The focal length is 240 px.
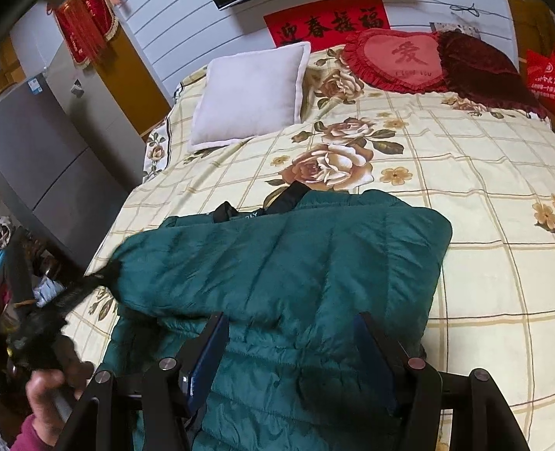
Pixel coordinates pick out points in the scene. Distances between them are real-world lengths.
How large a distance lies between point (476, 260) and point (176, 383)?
0.988ft

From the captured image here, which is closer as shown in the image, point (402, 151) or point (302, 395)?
point (302, 395)

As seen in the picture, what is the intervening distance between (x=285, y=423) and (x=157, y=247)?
0.779 feet

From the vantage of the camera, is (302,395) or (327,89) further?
(327,89)

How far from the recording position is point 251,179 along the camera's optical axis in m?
0.506

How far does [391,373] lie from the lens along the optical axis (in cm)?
6.1

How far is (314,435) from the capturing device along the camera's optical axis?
13.8 cm

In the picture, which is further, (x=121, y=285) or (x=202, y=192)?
(x=202, y=192)

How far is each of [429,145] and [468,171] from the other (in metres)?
0.104

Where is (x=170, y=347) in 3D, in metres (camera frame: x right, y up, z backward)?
(-0.139, -0.151, -0.253)

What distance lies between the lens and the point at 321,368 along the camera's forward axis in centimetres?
18.2

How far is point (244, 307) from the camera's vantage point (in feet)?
0.641

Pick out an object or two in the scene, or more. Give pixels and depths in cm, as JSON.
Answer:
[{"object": "bed", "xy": [479, 166], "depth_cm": 29.3}]

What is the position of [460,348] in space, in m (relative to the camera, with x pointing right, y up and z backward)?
(0.175, -0.111, -0.155)

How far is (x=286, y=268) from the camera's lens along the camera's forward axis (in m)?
0.207

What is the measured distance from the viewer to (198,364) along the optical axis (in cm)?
7.0

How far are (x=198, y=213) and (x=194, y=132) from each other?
1.368 feet

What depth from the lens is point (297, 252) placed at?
21.5 centimetres
